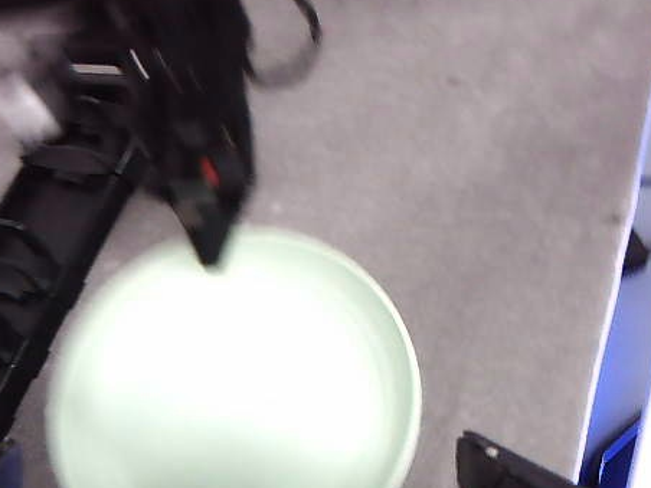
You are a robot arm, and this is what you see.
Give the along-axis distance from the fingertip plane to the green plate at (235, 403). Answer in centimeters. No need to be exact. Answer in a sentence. Projected onto the approach axis, the distance from the fingertips to the green plate comes to 20 cm.
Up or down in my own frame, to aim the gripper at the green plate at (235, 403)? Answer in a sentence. In the gripper frame, pointing straight at the green plate at (235, 403) requires the gripper to move down.
